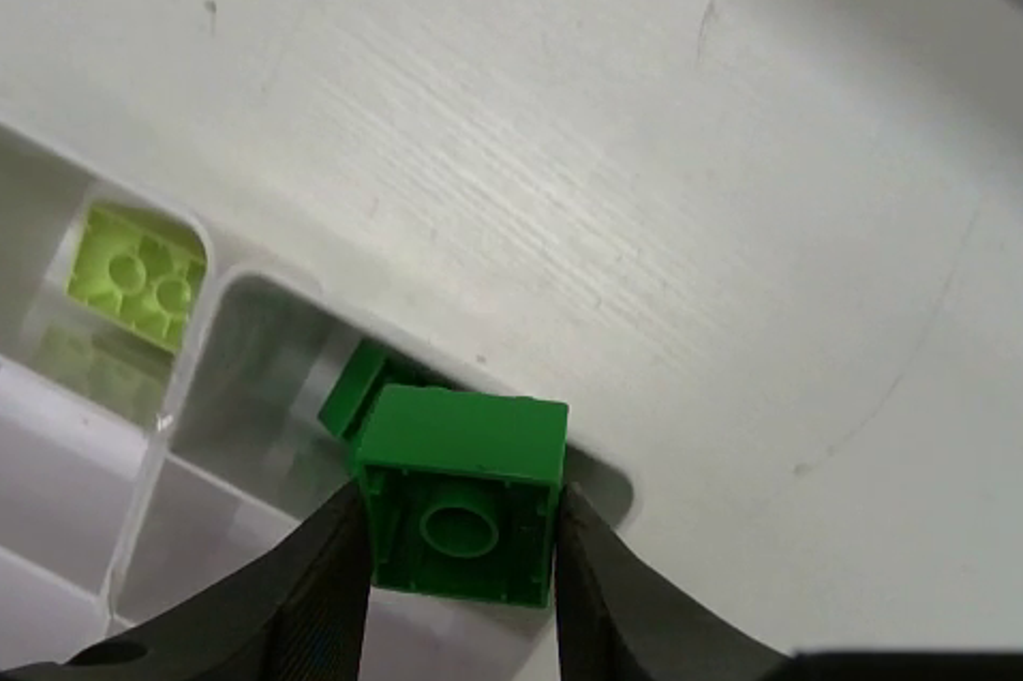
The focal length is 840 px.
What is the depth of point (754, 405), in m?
0.304
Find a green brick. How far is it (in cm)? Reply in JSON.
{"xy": [140, 262], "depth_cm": 24.7}
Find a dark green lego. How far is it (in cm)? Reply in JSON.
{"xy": [459, 470], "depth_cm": 13.8}
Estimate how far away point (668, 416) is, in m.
0.304
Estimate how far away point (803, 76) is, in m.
0.295
